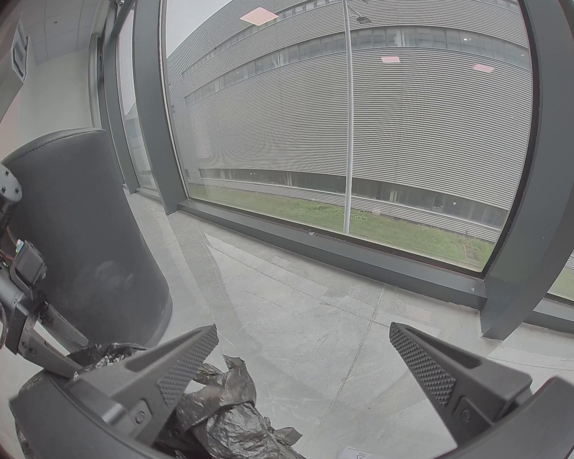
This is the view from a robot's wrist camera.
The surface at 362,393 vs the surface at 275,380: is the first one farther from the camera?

Nope.

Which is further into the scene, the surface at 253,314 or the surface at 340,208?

The surface at 340,208.

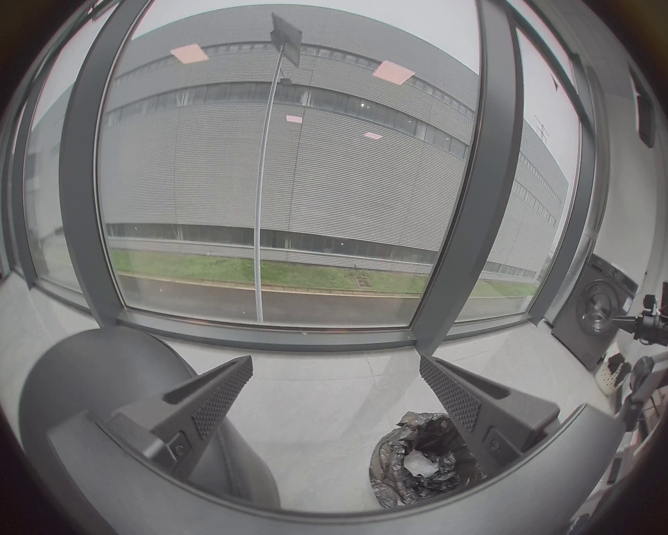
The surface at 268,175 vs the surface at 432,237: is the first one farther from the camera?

Nope.

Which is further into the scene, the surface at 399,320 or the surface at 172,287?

The surface at 399,320.

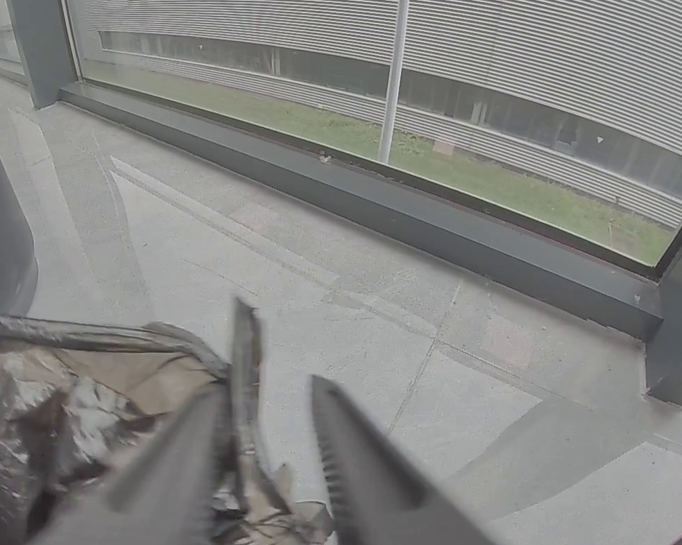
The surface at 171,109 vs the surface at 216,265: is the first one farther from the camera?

Yep.

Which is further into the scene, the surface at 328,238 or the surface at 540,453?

The surface at 328,238.

